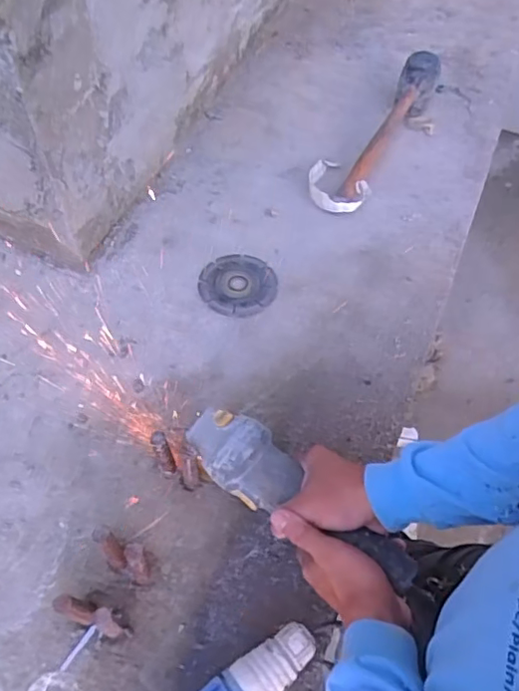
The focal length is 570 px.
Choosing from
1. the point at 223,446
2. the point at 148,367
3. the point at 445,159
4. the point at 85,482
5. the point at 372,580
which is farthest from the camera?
the point at 445,159

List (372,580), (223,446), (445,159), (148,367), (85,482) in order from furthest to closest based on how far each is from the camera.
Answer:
(445,159) > (148,367) > (85,482) > (223,446) > (372,580)

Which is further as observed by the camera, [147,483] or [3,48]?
[147,483]

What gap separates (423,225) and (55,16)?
550mm

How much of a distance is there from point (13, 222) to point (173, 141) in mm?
270

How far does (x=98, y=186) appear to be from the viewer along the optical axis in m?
0.717

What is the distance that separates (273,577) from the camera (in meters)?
0.582

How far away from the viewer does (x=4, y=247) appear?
0.767 meters

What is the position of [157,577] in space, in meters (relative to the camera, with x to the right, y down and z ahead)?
(-0.103, 0.235, 0.574)

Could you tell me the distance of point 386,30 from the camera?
1061mm

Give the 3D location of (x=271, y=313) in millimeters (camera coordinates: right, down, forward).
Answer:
(16, -42, 739)

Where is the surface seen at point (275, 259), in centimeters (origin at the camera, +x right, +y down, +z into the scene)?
(2.2, -11.9, 78.1)

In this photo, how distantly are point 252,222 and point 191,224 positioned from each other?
0.291 ft

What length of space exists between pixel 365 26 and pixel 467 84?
23.8 cm

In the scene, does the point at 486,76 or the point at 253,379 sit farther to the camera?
the point at 486,76

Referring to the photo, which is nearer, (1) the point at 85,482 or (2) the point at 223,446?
(2) the point at 223,446

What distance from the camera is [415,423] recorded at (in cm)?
147.7

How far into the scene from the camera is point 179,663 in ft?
1.768

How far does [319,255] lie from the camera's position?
0.792 meters

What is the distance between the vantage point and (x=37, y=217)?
0.705 m

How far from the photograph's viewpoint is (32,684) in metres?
0.526

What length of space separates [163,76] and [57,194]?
0.776 ft

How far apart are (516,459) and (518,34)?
990mm
